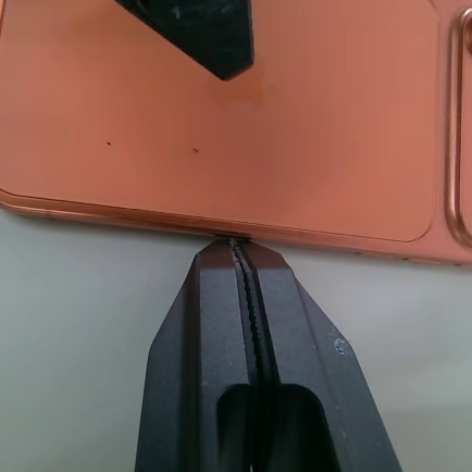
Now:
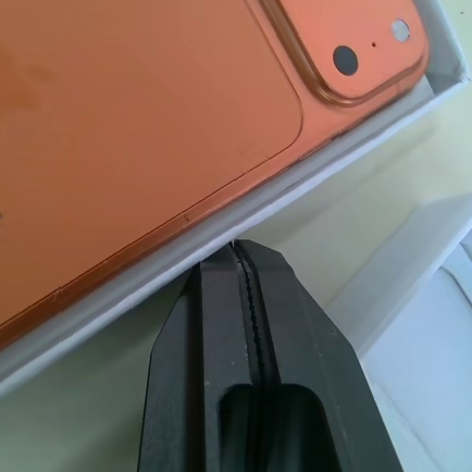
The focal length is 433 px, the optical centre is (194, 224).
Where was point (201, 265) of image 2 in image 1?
on the gripper
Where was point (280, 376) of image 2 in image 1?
on the gripper
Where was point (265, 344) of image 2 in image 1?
on the gripper
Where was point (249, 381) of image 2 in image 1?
on the gripper
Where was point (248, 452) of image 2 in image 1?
on the gripper
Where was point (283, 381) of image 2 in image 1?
on the gripper
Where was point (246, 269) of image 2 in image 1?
on the gripper
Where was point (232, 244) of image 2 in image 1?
on the gripper
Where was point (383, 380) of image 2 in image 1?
out of view
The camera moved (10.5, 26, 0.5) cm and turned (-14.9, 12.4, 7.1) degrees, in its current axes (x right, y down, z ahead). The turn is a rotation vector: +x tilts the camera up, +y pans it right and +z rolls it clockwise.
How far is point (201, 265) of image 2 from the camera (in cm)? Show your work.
Match in image 1: it moves with the camera, so can't triangulate
Estimated depth ≈ 8.0 cm
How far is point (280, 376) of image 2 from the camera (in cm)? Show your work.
Match in image 1: it moves with the camera, so can't triangulate
Estimated depth ≈ 5.8 cm
